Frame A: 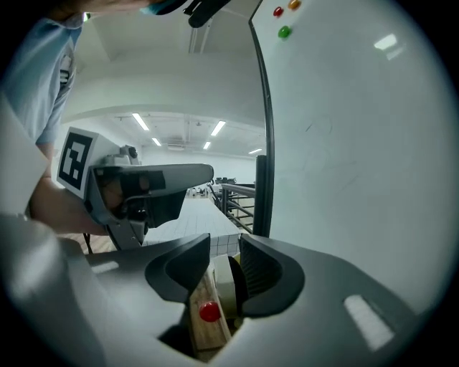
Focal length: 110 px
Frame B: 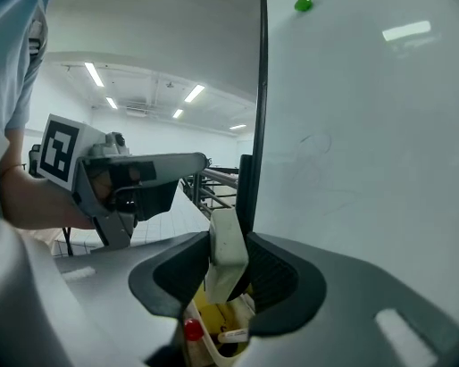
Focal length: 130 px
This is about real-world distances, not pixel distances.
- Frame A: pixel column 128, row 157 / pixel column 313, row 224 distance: 252 mm
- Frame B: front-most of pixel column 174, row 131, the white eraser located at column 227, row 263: The white eraser located at column 227, row 263
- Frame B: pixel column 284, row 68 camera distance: 134 mm
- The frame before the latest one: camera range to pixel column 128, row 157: 117 mm
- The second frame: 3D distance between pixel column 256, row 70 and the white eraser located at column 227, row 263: 2399 mm
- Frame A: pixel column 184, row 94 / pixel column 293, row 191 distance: 1977 mm
